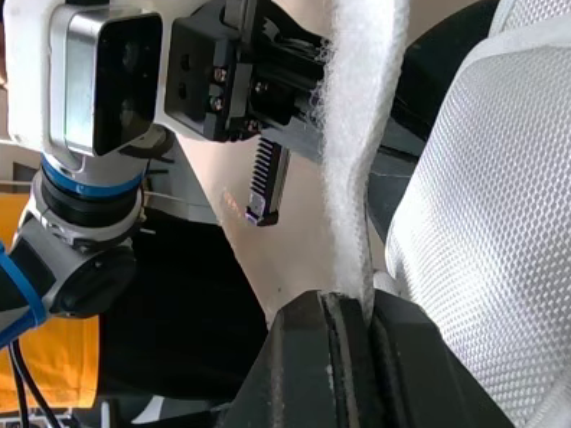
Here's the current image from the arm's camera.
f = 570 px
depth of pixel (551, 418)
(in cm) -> Approx. 11.3cm
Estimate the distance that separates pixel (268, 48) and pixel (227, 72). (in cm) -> Approx. 1.9cm
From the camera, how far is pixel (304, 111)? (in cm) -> Approx. 21.1cm
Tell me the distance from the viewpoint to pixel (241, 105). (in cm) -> Approx. 21.3cm
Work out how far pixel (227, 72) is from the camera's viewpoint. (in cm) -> Approx. 20.1cm
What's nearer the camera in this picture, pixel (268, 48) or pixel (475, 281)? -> Pixel (475, 281)
